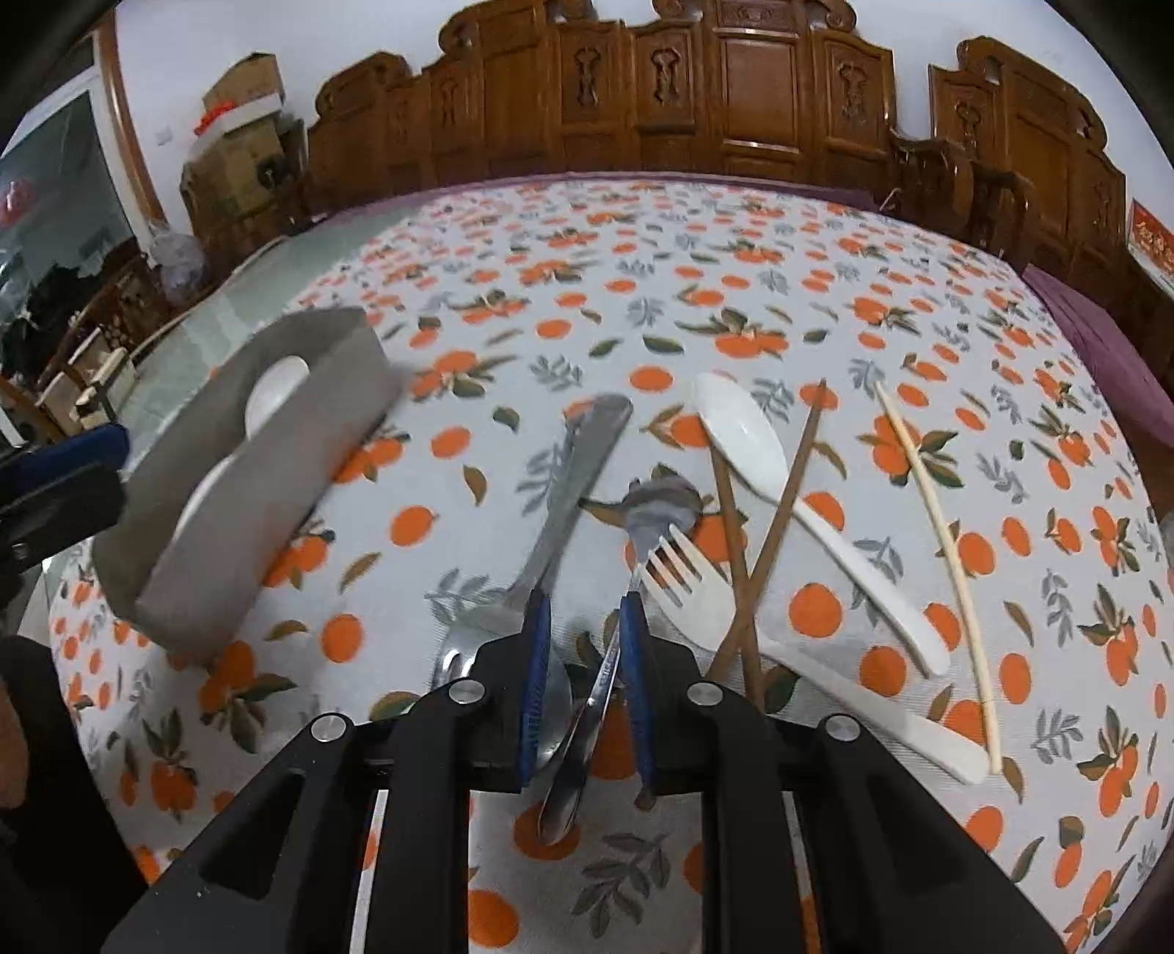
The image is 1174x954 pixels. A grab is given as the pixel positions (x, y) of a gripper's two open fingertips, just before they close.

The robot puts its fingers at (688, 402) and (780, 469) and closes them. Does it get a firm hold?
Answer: No

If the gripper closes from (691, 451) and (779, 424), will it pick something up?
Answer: Yes

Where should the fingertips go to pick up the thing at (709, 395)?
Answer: [[690, 456], [779, 420]]

